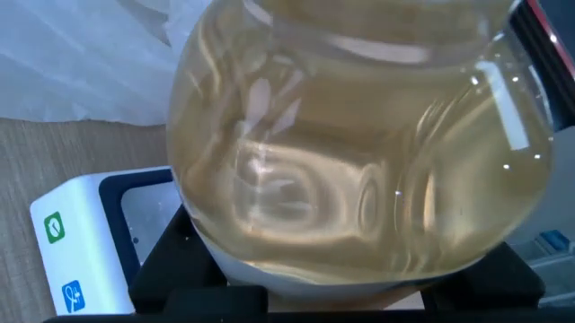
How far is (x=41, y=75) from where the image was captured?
0.22m

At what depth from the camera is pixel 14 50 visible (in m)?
0.20

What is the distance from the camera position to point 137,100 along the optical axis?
0.29 meters

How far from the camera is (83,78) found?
249 millimetres

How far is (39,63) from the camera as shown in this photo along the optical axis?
21.8cm

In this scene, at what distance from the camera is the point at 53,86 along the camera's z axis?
23.2 cm

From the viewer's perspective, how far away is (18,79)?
0.21 metres
